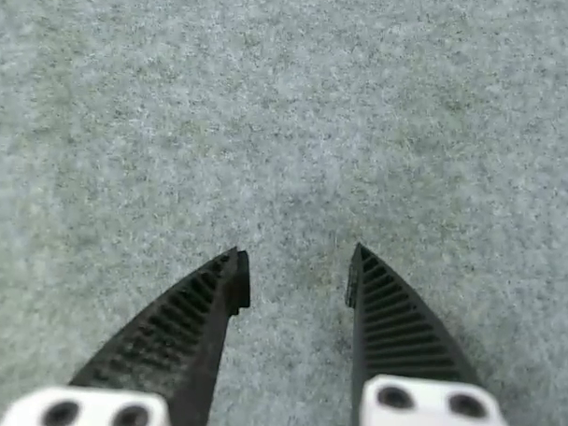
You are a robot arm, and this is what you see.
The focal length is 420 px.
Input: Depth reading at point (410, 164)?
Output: 20.0 cm
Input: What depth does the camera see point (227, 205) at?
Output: 18.6 cm
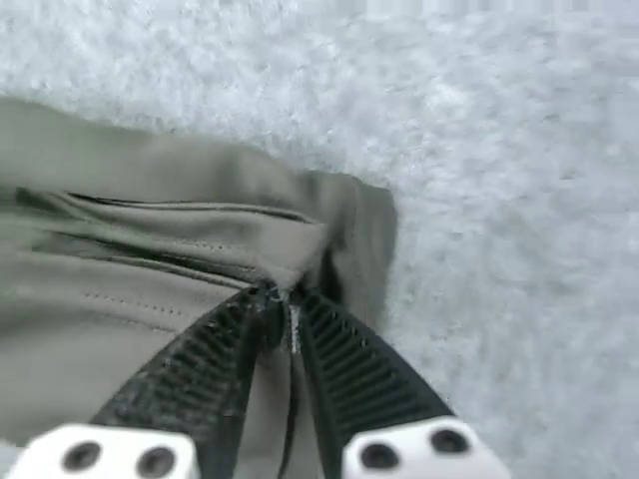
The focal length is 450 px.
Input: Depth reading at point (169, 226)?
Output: 15.3 cm
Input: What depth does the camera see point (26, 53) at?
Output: 17.0 cm
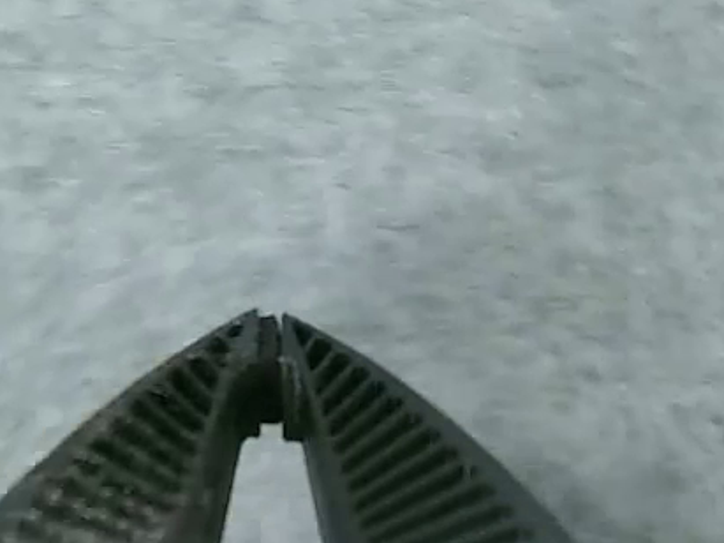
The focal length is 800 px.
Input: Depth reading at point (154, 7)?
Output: 21.7 cm
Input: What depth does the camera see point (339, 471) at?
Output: 10.0 cm
